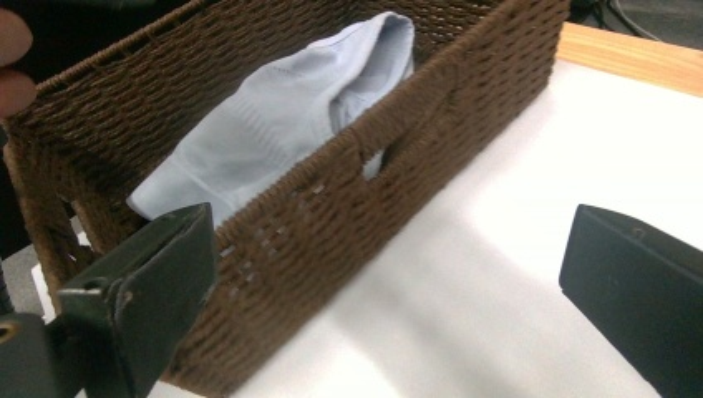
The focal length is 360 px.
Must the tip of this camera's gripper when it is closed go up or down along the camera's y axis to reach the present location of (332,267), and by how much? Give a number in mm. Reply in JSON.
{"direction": "down", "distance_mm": 38}

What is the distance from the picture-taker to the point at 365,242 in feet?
0.800

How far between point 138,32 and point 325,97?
0.180 meters

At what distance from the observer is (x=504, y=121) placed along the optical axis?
0.986ft

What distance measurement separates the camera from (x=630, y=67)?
358 mm

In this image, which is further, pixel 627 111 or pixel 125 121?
pixel 125 121

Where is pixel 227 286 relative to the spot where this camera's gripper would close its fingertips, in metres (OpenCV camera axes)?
(-0.069, 0.036, 0.064)

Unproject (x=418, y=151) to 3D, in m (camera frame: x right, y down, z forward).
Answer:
(0.044, -0.030, 0.233)

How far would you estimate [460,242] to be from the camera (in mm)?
261

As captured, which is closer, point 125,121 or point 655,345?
point 655,345

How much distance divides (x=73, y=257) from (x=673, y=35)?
1758 mm

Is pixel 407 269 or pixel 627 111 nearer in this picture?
pixel 407 269

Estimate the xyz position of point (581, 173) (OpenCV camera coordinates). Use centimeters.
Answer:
(17.6, -1.9, 27.4)

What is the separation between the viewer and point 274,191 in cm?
16.6

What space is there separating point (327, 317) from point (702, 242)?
244 mm

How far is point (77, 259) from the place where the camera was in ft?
0.628

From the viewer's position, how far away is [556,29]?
27.7cm

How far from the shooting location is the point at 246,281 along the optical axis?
0.183m

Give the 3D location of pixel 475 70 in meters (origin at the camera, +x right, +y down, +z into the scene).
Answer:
(0.079, -0.081, 0.228)

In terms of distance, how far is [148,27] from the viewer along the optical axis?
12.53 inches

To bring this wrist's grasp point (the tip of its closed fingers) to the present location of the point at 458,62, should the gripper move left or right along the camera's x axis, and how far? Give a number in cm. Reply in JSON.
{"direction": "right", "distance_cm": 5.4}

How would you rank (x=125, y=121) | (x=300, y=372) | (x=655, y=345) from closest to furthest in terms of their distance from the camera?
1. (x=655, y=345)
2. (x=300, y=372)
3. (x=125, y=121)

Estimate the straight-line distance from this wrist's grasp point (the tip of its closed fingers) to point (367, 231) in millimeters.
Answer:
126

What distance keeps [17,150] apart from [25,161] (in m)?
0.012

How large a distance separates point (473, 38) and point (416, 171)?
87 mm

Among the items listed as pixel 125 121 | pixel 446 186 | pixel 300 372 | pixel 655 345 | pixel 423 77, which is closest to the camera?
pixel 655 345

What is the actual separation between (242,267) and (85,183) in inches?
9.61
